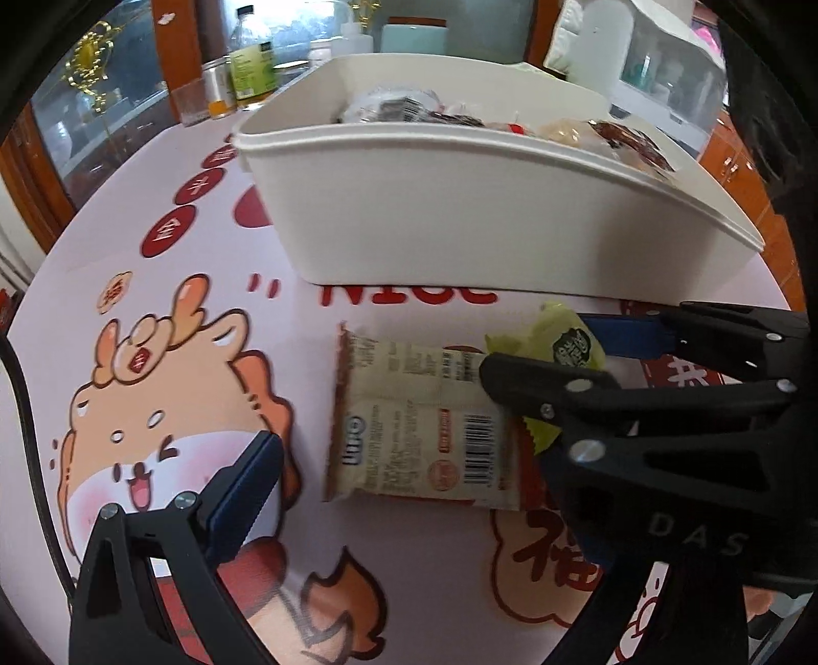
Prompt: Tell me the coordinates of the beige snack packet in the camera's frame of reference, where the axes are x right, y down, z forward, in metres.
Response: (0.003, 0.028, 0.109)

